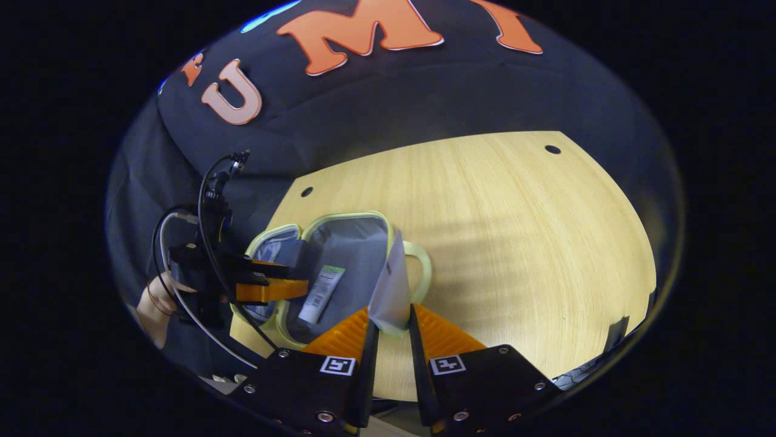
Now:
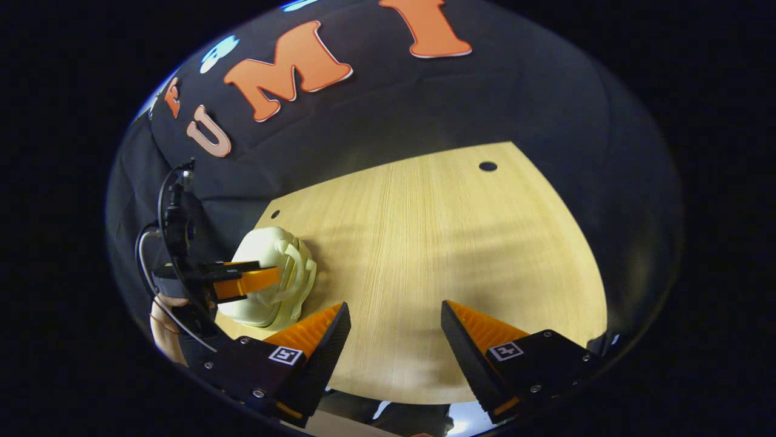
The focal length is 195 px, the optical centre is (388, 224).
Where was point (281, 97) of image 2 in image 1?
[351, 50]
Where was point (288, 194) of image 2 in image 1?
[321, 170]
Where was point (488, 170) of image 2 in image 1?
[554, 152]
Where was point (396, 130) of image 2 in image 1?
[470, 104]
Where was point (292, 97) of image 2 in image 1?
[366, 52]
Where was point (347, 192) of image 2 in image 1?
[413, 164]
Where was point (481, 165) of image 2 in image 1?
[546, 147]
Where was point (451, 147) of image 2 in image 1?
[513, 130]
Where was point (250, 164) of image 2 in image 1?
[281, 130]
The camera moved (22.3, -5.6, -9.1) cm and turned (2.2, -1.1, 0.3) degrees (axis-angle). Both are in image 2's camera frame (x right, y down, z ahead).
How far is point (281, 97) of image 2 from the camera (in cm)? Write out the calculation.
Match in image 1: (351, 50)
Lens distortion: too large to triangulate
Depth by eye ≈ 39.2 cm
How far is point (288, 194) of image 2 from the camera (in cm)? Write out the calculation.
Match in image 1: (321, 170)
Lens distortion: too large to triangulate
Depth by eye ≈ 82.7 cm
